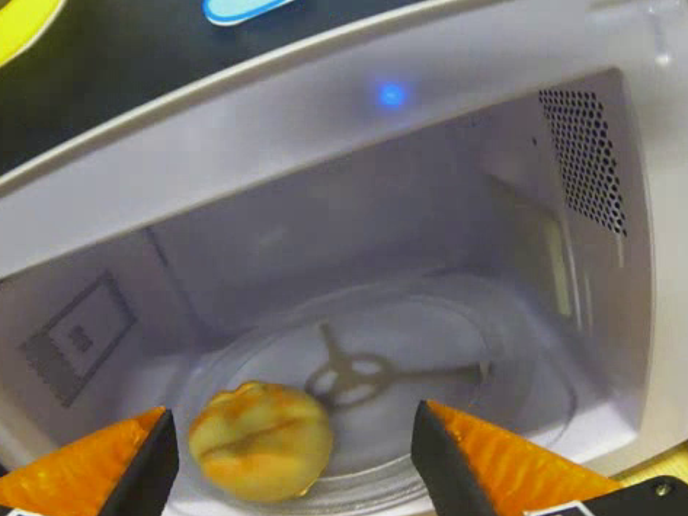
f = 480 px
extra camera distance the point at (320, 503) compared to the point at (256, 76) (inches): 4
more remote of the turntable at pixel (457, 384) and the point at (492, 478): turntable at pixel (457, 384)
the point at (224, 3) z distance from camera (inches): 15
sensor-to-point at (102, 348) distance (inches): 11
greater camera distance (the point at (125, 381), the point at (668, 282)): point at (125, 381)
